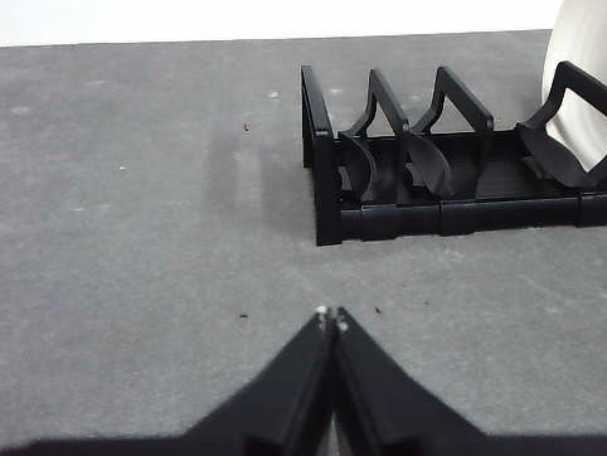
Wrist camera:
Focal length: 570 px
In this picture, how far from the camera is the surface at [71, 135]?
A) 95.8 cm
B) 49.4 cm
B
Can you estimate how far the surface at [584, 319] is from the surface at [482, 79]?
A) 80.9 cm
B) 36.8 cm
B
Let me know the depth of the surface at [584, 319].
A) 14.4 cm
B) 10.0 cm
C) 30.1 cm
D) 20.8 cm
C
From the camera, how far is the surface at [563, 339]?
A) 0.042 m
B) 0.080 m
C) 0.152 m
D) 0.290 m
D
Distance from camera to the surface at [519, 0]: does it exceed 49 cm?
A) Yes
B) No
A
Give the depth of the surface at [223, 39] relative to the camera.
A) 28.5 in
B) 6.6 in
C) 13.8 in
A
